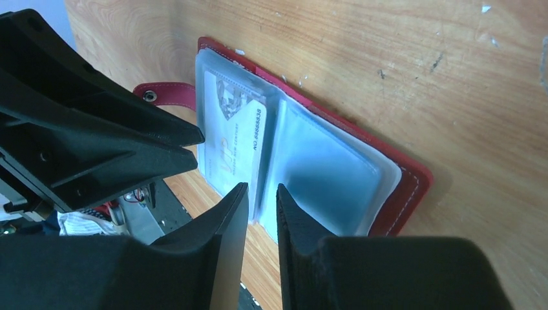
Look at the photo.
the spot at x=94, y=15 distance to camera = 37.3 centimeters
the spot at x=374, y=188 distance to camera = 10.6 centimeters
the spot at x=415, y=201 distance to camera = 10.4 centimeters
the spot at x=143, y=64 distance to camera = 28.5 centimeters
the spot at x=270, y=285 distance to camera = 22.3 centimeters
